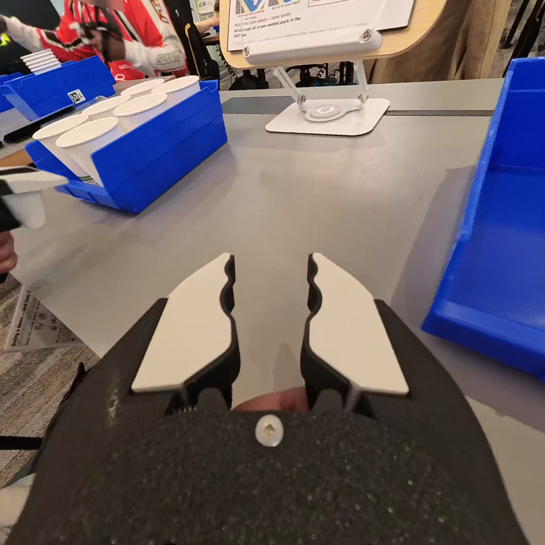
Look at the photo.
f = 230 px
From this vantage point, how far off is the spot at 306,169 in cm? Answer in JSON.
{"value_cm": 37.0}
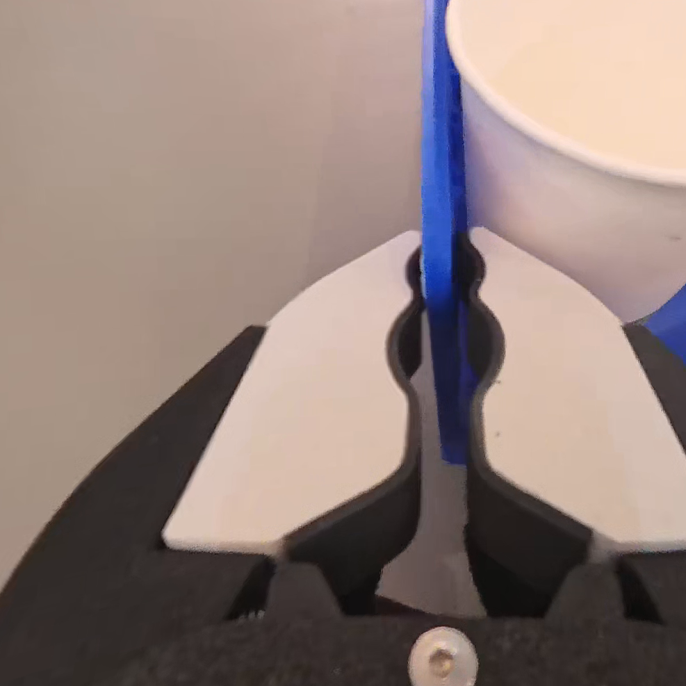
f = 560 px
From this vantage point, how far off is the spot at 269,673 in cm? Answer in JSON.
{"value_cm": 5.4}
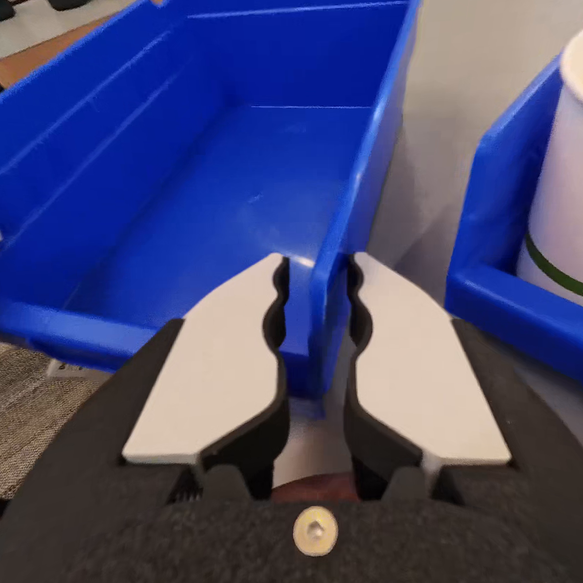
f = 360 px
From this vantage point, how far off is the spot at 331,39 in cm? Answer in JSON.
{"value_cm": 27.7}
